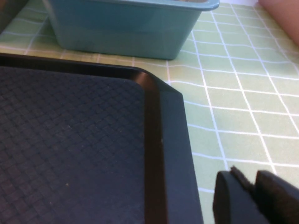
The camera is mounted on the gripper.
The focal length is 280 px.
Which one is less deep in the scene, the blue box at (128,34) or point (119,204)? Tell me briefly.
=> Between the blue box at (128,34) and point (119,204), the lens is nearest to point (119,204).
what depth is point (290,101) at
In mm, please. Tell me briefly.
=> Point (290,101) sits 352 mm from the camera.
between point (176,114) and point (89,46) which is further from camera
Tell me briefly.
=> Ranking point (176,114) and point (89,46) by depth, the farther comes out as point (89,46).
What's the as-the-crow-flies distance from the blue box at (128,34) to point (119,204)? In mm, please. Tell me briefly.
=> The blue box at (128,34) and point (119,204) are 202 mm apart.
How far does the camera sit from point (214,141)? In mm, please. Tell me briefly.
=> Point (214,141) appears at a camera distance of 284 mm.
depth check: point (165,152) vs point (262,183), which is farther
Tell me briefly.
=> Of point (165,152) and point (262,183), the more remote from the camera is point (165,152).
